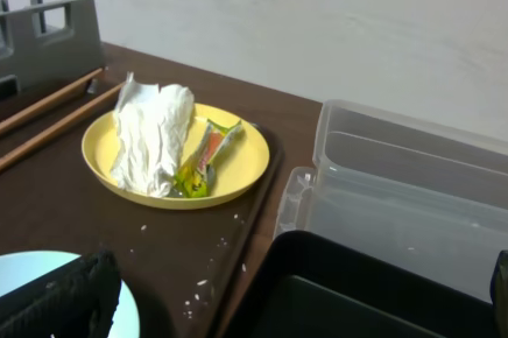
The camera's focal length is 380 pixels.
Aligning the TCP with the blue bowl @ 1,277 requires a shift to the left.
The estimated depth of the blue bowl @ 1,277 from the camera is 0.209 meters.
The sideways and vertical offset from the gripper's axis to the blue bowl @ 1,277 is 0.168 meters to the left and 0.084 meters down.
